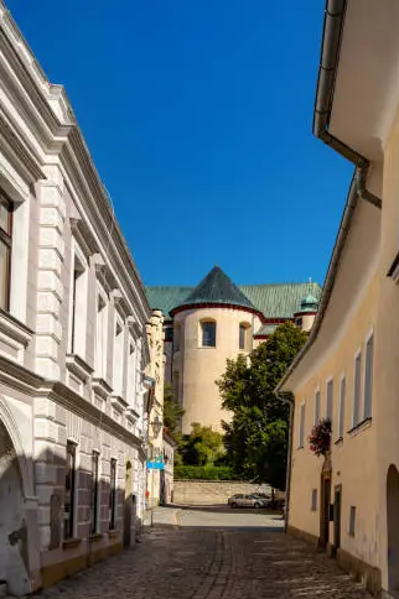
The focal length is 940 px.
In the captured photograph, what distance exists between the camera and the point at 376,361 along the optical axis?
9.66 meters

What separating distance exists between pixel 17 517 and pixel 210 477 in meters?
49.0

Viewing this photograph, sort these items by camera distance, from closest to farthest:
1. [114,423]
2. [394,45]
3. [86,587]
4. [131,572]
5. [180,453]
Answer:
[394,45], [86,587], [131,572], [114,423], [180,453]

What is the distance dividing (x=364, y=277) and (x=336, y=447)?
20.1ft

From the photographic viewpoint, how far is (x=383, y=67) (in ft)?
27.2

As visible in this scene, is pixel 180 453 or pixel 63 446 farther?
pixel 180 453

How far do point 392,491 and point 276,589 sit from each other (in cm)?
604

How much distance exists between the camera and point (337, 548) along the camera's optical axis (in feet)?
63.0

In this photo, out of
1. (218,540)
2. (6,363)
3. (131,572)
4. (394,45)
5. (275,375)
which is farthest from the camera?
(275,375)

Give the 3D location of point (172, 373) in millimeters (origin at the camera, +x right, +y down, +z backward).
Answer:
(-2125, 5881, -74878)

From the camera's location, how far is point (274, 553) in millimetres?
21883

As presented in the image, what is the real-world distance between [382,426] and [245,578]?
25.6 feet

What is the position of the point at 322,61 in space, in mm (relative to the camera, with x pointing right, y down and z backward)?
(1049, -2028, -8058)

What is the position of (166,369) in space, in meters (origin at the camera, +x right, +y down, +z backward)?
(-2.70, 5.75, -77.14)

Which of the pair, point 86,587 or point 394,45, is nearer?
point 394,45

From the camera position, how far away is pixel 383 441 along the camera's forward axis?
8975 millimetres

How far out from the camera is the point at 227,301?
72826mm

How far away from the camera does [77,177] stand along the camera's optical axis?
52.7 feet

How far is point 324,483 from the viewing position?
22962mm

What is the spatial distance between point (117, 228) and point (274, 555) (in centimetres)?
829

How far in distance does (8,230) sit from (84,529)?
6.75 metres

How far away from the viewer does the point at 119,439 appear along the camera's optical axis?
22442 mm

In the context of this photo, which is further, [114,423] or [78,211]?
[114,423]
